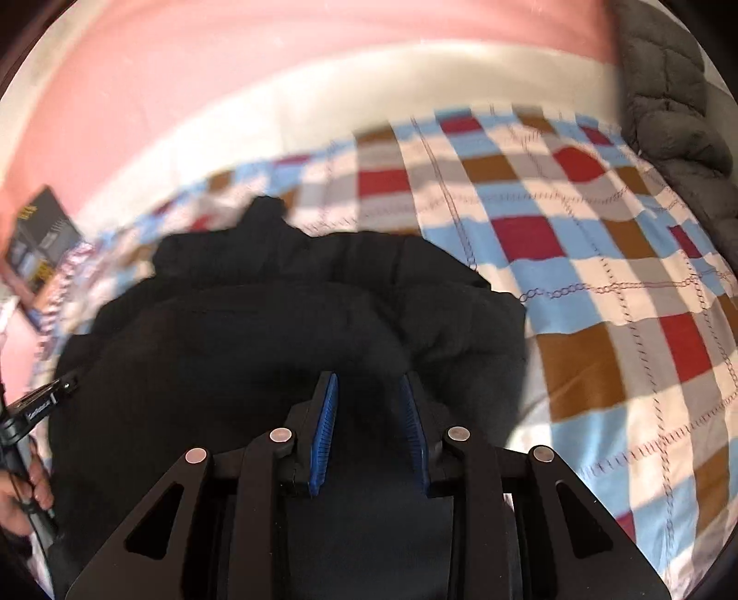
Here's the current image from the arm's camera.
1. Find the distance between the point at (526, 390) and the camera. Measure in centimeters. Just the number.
16.7
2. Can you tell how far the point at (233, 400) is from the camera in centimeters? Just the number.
12.2
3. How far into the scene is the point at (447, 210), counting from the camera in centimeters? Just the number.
29.8
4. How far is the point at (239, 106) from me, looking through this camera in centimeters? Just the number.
39.1
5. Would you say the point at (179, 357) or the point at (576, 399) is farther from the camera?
point at (576, 399)
